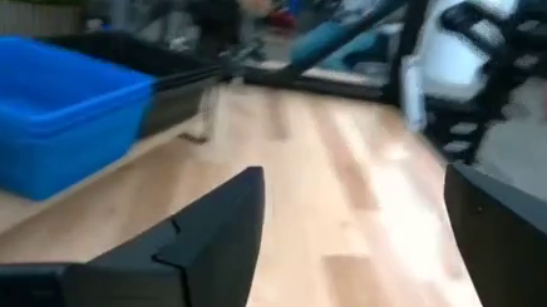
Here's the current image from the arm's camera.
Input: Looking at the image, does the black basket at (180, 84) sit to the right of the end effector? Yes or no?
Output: No.
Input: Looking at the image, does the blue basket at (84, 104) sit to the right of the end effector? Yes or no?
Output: No.
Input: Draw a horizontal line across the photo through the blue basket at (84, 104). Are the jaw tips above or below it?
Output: The jaw tips appear below the blue basket at (84, 104) in the photo.
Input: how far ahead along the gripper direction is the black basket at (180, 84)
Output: 279 millimetres or so.
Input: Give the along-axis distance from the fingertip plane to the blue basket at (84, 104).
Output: 157 millimetres in the pointing direction.
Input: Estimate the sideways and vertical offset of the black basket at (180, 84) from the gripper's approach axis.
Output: Go 142 millimetres left and 52 millimetres down.
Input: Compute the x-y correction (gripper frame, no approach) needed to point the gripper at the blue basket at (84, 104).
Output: It's 165 millimetres left and 31 millimetres down in the gripper's frame.
